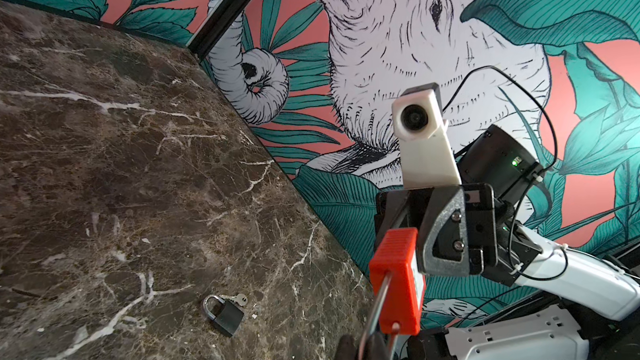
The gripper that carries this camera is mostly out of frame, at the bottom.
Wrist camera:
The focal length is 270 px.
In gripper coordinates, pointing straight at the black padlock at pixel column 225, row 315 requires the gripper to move down.
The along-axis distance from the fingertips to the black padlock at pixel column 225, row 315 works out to 7 inches.
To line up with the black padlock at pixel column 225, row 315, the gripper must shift left.
